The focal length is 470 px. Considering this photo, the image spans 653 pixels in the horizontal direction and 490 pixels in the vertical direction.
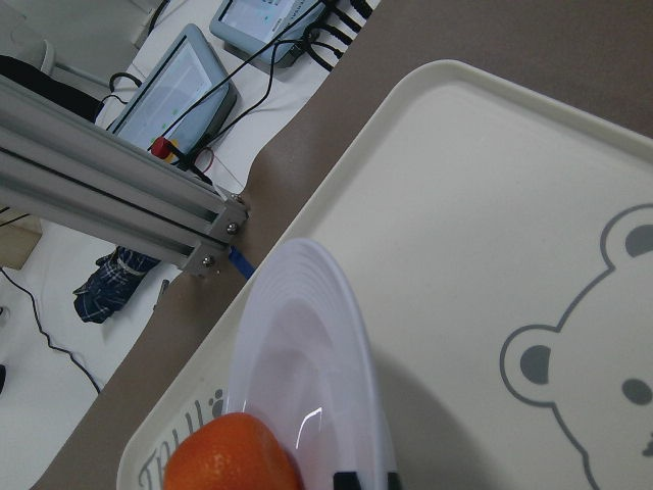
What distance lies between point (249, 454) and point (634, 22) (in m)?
0.272

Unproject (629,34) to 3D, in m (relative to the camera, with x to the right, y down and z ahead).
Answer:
(0.151, -0.105, 0.235)

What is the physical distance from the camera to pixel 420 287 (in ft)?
0.847

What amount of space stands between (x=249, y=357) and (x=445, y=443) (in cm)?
10.2

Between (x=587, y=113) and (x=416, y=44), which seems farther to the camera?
(x=416, y=44)

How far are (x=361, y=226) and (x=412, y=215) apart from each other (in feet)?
0.117

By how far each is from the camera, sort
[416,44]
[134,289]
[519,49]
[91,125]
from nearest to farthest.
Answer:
1. [519,49]
2. [91,125]
3. [416,44]
4. [134,289]

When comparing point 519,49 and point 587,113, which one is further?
point 519,49

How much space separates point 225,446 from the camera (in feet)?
0.601

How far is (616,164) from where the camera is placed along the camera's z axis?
0.217 meters

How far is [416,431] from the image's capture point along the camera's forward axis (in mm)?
234

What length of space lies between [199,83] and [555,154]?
553 millimetres

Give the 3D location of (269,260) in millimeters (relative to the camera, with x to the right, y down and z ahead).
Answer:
(-28, 8, 226)

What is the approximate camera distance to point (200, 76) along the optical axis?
2.202 feet

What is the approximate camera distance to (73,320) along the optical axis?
28.81 inches

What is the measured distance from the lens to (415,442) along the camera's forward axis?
0.232 meters

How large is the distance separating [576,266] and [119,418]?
0.357m

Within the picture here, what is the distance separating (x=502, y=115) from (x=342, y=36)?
0.257 meters

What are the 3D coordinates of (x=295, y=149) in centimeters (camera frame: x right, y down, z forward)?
(-2.5, -7.2, 36.2)

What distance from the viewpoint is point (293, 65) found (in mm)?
585

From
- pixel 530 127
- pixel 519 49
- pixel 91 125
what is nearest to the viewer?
pixel 530 127

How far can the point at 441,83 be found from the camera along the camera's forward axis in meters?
0.295

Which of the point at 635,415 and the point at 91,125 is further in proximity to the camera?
the point at 91,125
